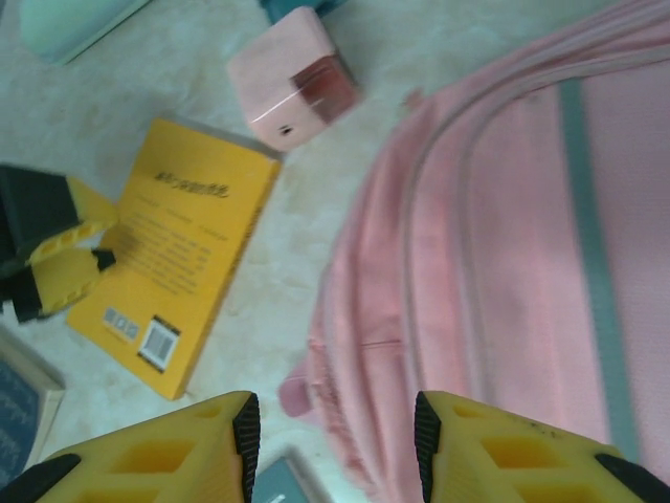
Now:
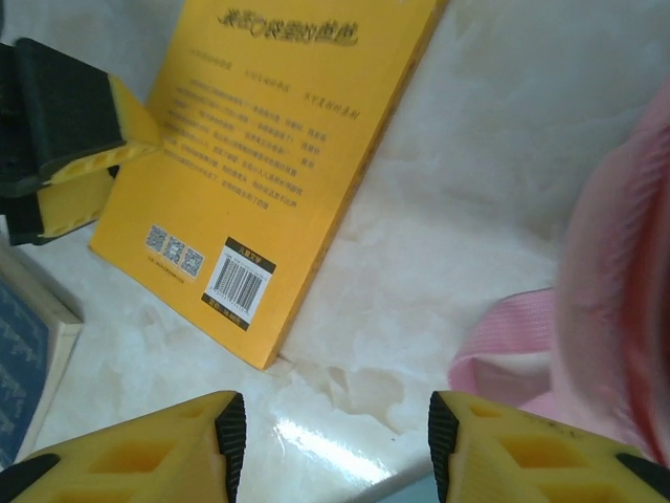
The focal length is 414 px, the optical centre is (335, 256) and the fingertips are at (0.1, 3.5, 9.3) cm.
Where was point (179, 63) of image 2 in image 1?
[129, 202]
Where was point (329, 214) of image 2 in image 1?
[211, 298]
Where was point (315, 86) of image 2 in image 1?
[205, 221]
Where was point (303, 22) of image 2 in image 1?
[200, 182]
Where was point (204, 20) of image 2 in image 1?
[144, 177]
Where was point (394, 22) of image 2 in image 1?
[247, 185]
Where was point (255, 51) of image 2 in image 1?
[173, 198]
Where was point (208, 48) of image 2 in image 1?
[146, 194]
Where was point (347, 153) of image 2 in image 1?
[222, 261]
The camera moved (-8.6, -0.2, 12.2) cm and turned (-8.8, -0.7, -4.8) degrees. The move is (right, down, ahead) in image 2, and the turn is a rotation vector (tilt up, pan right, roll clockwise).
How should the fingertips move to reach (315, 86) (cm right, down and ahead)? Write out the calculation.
Same point in image 1: (205, 221)
Lens distortion: small
With the camera's turn undone = (205, 221) rotated by (8.8, 0.7, 4.8) degrees = (213, 145)
Parallax in x = 213 − 315 = -102 px
Pixels from centre = 213 − 335 = -122 px
Depth = (focal length × move right − pixels from centre × move ahead) ÷ parallax = (414 × (-8.6) − (-122) × 12.2) ÷ (-102) = (-3560.4 − (-1488.4)) ÷ (-102) = -2072 ÷ (-102) = 20.3 cm
Right of the camera = (x − centre x) × depth ÷ focal length = (315 − 335) × 20.3 ÷ 414 = -1.0 cm
Down from the camera = (y − centre y) × depth ÷ focal length = (86 − 256) × 20.3 ÷ 414 = -8.3 cm
Offset = (right, down, depth) − fingertips = (-1.0, -8.3, 20.3) − (0.1, 3.5, 9.3) = (-1.1, -11.8, 11.0) cm
Between the fingers? no
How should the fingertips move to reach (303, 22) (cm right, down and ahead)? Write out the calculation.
Same point in image 1: (200, 182)
Lens distortion: small
With the camera's turn undone = (200, 182) rotated by (8.8, 0.7, 4.8) degrees = (210, 103)
Parallax in x = 210 − 303 = -93 px
Pixels from centre = 210 − 335 = -125 px
Depth = (focal length × move right − pixels from centre × move ahead) ÷ parallax = (414 × (-8.6) − (-125) × 12.2) ÷ (-93) = (-3560.4 − (-1525)) ÷ (-93) = -2035.4 ÷ (-93) = 21.9 cm
Right of the camera = (x − centre x) × depth ÷ focal length = (303 − 335) × 21.9 ÷ 414 = -1.7 cm
Down from the camera = (y − centre y) × depth ÷ focal length = (22 − 256) × 21.9 ÷ 414 = -12.4 cm
Offset = (right, down, depth) − fingertips = (-1.7, -12.4, 21.9) − (0.1, 3.5, 9.3) = (-1.8, -15.9, 12.6) cm
Between the fingers? no
